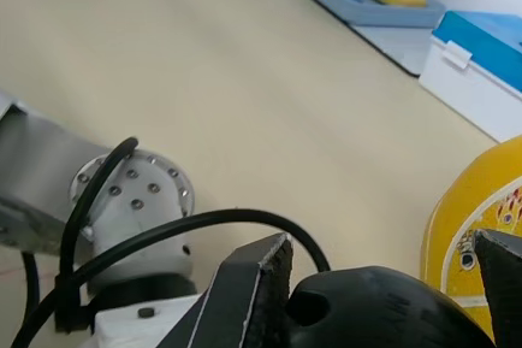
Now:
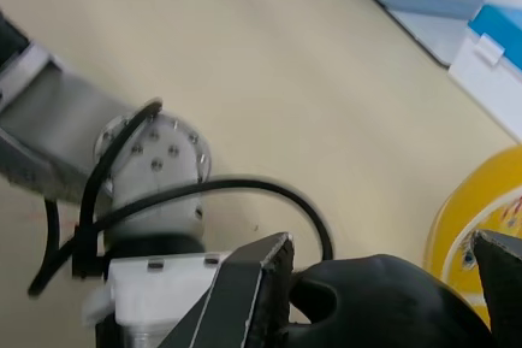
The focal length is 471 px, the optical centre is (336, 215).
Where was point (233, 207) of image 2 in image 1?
[219, 239]
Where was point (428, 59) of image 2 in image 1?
[398, 71]
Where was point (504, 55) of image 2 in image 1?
[472, 59]
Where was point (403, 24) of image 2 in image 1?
[369, 39]
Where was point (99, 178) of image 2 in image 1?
[77, 223]
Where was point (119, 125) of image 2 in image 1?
[94, 166]
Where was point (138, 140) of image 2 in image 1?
[116, 179]
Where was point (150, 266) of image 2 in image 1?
[140, 314]
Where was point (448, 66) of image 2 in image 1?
[418, 76]
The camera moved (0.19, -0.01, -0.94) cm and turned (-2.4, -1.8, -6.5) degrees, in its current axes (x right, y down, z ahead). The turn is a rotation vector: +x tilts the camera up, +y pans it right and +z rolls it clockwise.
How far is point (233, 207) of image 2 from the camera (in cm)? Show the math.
Match in image 1: (219, 239)
Lens distortion: small
With the camera's turn undone = (219, 239) rotated by (2.4, 1.8, 6.5) degrees = (234, 207)
Parallax in x = 234 − 233 = 1 px, too small to triangulate
Depth ≈ 34.9 cm
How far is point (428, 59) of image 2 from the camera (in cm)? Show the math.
Match in image 1: (398, 71)
Lens distortion: small
With the camera's turn undone = (398, 71) rotated by (2.4, 1.8, 6.5) degrees = (431, 57)
Parallax in x = 431 − 428 = 3 px, too small to triangulate
Depth ≈ 67.9 cm
